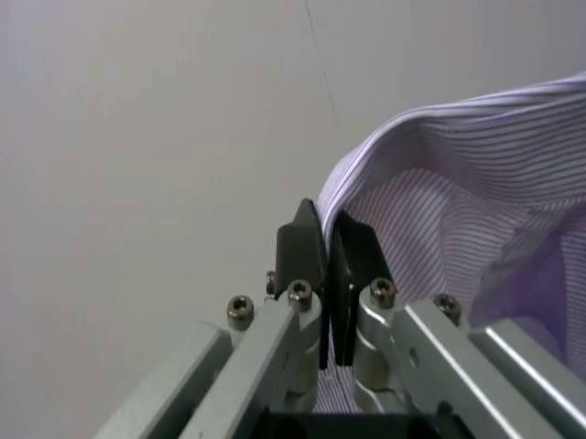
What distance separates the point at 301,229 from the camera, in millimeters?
Somewhere near 122 mm.

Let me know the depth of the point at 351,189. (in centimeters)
Looks like 13 cm.

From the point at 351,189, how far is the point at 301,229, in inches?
About 1 in apart.

